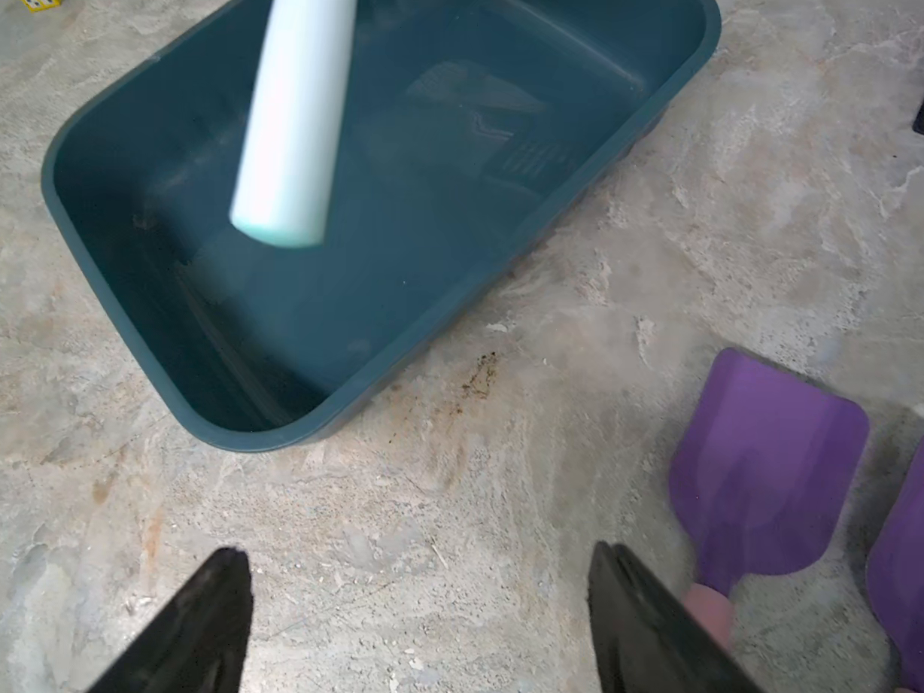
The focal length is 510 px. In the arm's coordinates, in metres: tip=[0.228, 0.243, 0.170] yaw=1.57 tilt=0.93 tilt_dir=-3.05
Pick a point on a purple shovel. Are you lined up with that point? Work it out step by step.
Purple shovel: pixel (768, 463)
Going straight down, the gripper lands at: (444, 564)
Error right in the picture ≈ 0.150 m
Error up in the picture ≈ 0.041 m
Picture right, in the arm's axes = (cos(yaw), sin(yaw)) = (cos(1.57), sin(1.57)) = (0.001, 1.000)
Picture up, in the arm's axes = (-sin(yaw), cos(yaw)) = (-1.000, 0.001)
Move = error right × picture right + error up × picture up = 0.150 × (0.001, 1.000) + 0.041 × (-1.000, 0.001) = (-0.041, 0.150) m
Goal = tip + move = (0.228, 0.243) + (-0.041, 0.150) = (0.187, 0.393) m
Distance to move = √((-0.041)² + 0.150²) = 0.156 m
Lined up (within 0.02 m)? 0.156 ≥ 0.02, so no
